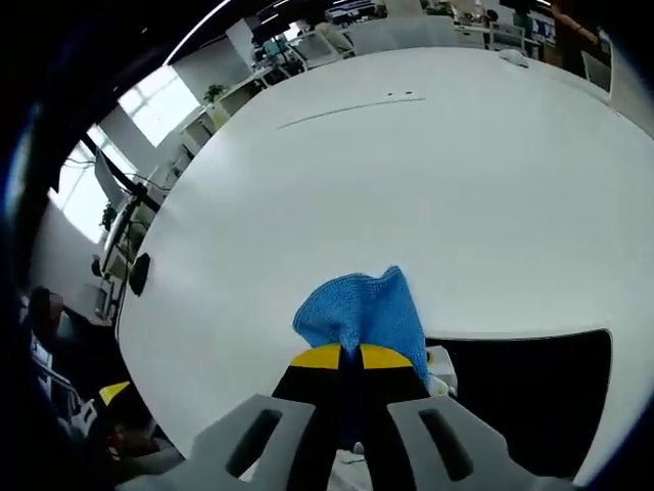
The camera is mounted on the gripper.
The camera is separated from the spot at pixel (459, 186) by 17.4 centimetres.
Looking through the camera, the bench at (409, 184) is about 19.5 centimetres away.
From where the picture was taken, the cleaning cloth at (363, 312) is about 11.3 centimetres away.
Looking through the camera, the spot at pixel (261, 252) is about 21.8 centimetres away.
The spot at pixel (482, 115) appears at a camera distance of 21.4 centimetres.
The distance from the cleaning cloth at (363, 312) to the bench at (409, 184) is 13.9 centimetres.
